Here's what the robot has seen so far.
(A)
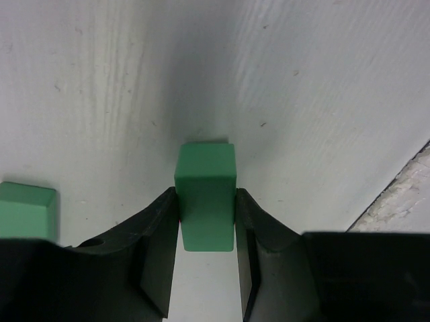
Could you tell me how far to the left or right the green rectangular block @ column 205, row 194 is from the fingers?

Right: 1 mm

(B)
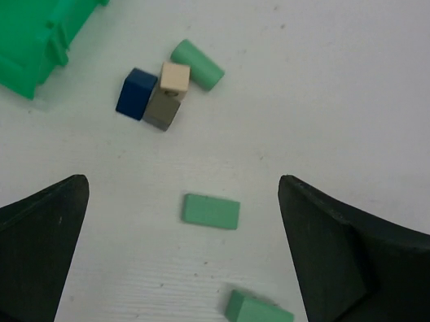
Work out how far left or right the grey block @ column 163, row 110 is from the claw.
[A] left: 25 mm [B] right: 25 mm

[A]

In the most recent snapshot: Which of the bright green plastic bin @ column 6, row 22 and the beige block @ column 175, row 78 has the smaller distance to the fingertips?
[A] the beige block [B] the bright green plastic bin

[A]

